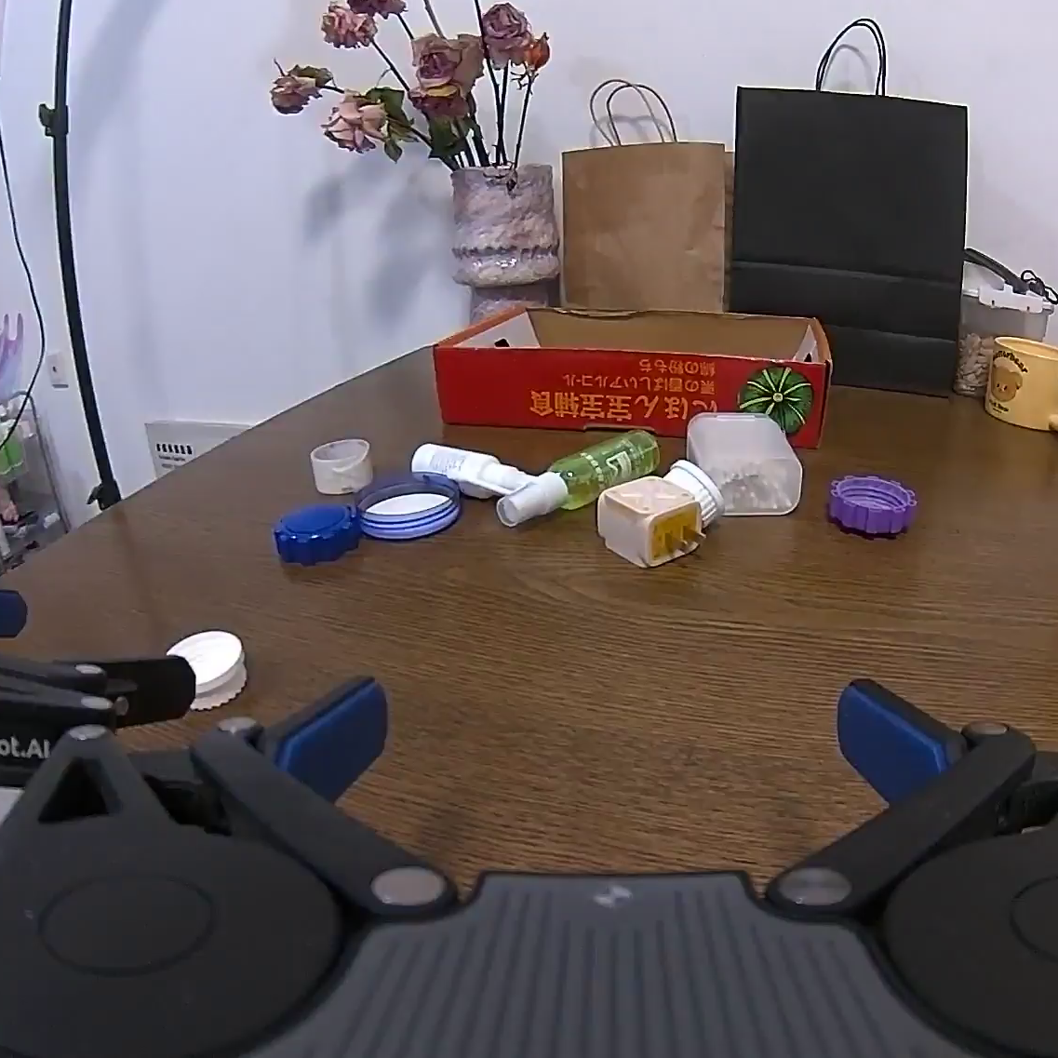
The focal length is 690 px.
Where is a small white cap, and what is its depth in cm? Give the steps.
Location: (543, 492)
Opposite edges: (499, 519), (564, 482)
Apparent span = sqrt((564 - 499)^2 + (519 - 482)^2) = 75 px
Actual span: about 4.4 cm
Distance = focal length * actual span / apparent span = 690 * 4.4 / 75 = 40.5 cm
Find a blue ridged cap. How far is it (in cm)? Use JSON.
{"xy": [326, 530], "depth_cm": 37.5}
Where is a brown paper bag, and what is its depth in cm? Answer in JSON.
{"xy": [641, 207], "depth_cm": 75.4}
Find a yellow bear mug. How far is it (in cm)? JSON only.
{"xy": [1039, 388], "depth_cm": 58.4}
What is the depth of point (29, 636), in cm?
29.3
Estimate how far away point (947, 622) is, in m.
0.315
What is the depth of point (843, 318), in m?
0.696
